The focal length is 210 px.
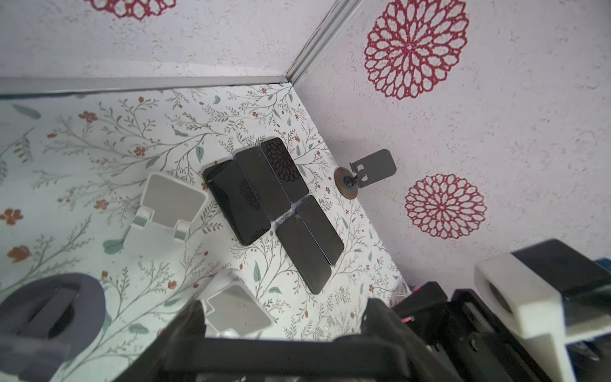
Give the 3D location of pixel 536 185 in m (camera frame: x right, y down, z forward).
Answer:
(0.514, -0.008, 0.440)

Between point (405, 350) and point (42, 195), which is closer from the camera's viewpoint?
point (405, 350)

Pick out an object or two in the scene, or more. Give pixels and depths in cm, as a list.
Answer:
- phone (307, 260): 43.3 cm

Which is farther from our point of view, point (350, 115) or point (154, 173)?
point (350, 115)

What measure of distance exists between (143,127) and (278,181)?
0.838 feet

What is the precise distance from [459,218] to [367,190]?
0.780ft

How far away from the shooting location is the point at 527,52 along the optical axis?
15.38 inches

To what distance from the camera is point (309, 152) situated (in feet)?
1.89

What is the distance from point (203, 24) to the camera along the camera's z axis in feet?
1.27

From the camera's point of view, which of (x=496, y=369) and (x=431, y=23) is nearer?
(x=496, y=369)

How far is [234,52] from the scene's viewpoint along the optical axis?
1.589ft

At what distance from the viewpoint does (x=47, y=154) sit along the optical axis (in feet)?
0.87

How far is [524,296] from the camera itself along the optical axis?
0.369 feet

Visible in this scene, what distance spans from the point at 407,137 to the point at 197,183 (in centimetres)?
51.9

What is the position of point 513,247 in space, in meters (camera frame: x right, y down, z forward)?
(0.526, 0.126, 0.496)

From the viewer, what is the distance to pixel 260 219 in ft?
1.33

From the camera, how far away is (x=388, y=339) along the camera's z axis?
7.5 centimetres

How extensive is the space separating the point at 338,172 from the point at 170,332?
1.885 feet
